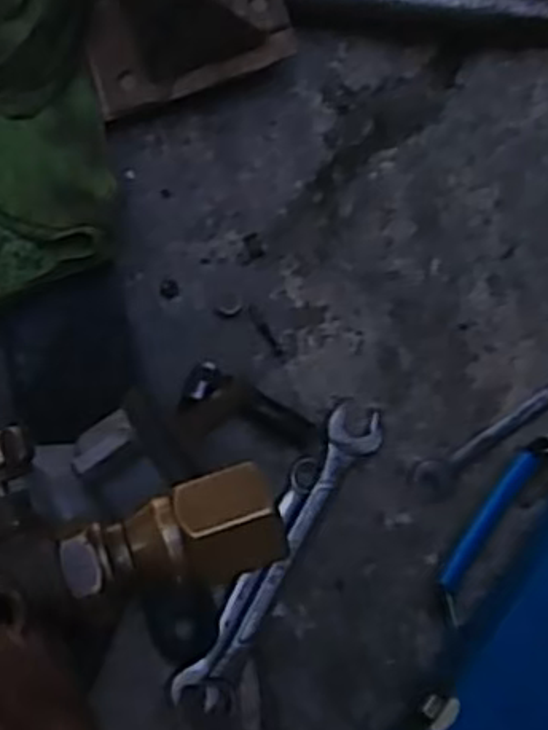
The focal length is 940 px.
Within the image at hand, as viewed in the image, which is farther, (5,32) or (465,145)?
(465,145)

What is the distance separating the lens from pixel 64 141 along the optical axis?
611 mm

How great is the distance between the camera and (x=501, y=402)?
593 mm

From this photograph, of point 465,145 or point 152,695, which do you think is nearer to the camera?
point 152,695

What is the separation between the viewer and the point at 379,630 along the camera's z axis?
0.563 metres

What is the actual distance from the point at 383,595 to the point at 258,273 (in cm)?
21.7

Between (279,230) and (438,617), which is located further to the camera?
(279,230)

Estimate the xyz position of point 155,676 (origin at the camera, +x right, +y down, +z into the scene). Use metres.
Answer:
(-0.071, 0.183, 0.556)

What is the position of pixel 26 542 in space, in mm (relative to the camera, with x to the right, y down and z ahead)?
(-60, 43, 224)

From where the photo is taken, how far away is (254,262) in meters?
0.629

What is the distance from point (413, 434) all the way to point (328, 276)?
0.380 feet

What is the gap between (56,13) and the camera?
1.864ft

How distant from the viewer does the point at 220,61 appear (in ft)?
1.999

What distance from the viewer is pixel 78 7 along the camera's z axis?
0.570 metres

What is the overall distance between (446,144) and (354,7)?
11.0 cm

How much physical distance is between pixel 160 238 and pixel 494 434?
24.6cm

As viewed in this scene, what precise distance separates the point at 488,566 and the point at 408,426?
0.309 ft

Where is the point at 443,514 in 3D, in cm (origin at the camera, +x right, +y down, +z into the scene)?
(10.0, 8.9, 58.2)

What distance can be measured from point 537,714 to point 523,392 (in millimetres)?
187

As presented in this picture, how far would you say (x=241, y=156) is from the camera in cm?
64.0

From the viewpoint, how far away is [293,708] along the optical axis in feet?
1.836
